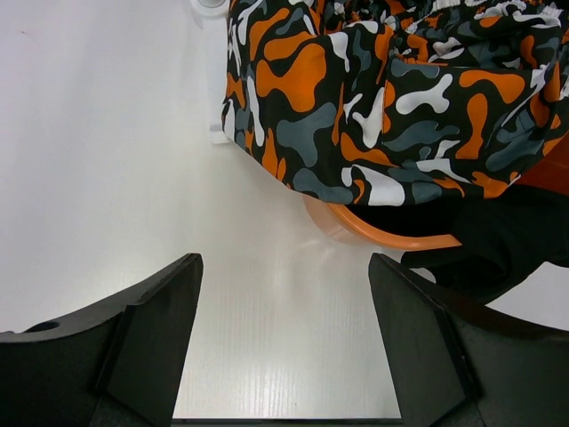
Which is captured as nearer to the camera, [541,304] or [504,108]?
[504,108]

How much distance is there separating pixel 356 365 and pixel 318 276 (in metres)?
0.104

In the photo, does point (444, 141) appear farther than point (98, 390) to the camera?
Yes

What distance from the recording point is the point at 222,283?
0.380m

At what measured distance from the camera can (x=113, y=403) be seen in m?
0.077

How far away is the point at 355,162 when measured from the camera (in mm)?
257

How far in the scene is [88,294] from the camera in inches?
14.39

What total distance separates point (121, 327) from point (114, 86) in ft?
1.352

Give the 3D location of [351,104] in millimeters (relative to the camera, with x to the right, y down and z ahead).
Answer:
(50, -89, 274)

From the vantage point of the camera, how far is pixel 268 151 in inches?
10.73

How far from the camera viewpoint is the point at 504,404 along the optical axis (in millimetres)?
62

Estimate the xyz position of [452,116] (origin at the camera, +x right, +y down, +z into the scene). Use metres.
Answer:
(0.120, -0.074, 0.253)

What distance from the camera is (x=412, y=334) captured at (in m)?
0.101

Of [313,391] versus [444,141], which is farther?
[313,391]

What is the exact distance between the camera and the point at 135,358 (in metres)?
0.088

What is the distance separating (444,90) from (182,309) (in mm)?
224

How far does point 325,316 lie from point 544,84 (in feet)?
0.956
